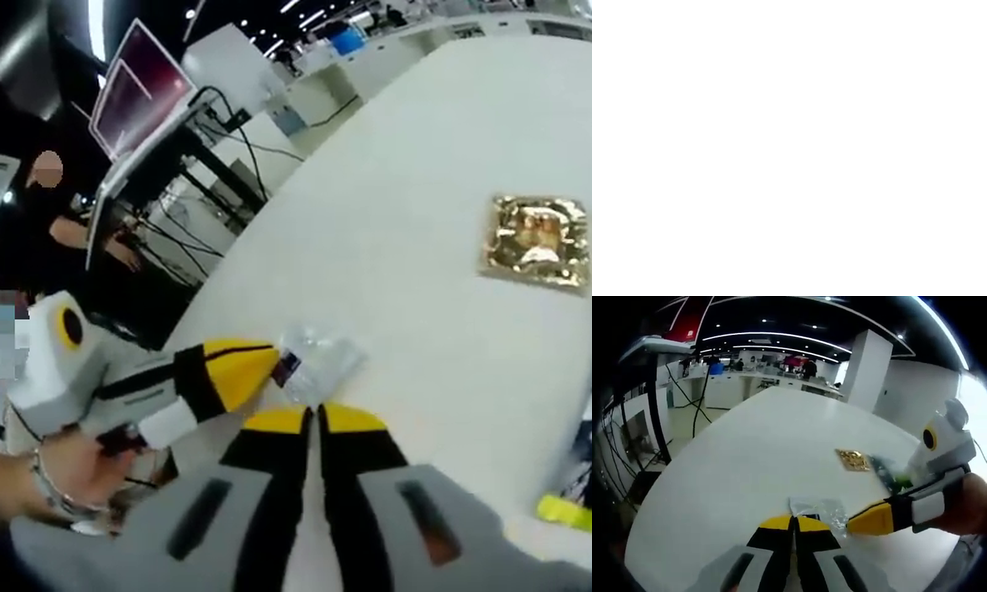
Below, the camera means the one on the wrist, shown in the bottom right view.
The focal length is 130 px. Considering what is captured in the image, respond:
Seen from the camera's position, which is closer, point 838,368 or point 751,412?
point 751,412

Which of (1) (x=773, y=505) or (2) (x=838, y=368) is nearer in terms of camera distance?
(1) (x=773, y=505)

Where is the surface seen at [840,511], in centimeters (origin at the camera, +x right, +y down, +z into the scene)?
(5.5, 6.6, 13.9)

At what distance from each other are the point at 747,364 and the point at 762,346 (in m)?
0.976

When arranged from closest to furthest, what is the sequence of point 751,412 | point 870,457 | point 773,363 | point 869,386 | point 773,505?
point 773,505, point 870,457, point 751,412, point 869,386, point 773,363

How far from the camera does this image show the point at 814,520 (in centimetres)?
9.6

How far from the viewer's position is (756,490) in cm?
14.4

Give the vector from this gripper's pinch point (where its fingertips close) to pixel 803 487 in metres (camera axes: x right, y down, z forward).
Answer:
(0.013, -0.011, 0.037)

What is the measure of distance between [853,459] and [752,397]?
0.451 metres

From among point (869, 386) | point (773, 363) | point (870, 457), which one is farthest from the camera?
point (773, 363)

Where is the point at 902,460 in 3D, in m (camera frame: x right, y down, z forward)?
(0.342, 0.016, 0.310)

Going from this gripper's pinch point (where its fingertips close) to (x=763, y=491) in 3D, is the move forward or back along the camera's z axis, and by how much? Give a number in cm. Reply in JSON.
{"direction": "forward", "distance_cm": 2.0}

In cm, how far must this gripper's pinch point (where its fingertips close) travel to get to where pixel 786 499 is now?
1.9

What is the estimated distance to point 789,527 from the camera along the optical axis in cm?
8.2

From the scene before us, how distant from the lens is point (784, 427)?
29.6 cm

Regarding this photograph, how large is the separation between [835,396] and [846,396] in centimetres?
23.4

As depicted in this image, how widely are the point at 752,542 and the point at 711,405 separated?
2965mm

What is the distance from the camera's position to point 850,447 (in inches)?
11.29

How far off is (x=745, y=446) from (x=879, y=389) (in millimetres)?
3028

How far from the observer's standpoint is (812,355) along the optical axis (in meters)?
4.039

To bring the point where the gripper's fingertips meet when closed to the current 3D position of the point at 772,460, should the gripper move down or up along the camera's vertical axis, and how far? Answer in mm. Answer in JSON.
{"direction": "up", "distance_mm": 43}

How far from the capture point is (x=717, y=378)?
188.0 centimetres

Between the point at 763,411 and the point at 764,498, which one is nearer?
the point at 764,498

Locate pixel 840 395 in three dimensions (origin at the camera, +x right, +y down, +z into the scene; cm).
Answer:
(88.6, -116.2, 220.8)

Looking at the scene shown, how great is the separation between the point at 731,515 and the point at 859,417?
725 millimetres

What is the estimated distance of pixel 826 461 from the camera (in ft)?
0.717

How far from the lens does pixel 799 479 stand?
17.3 cm
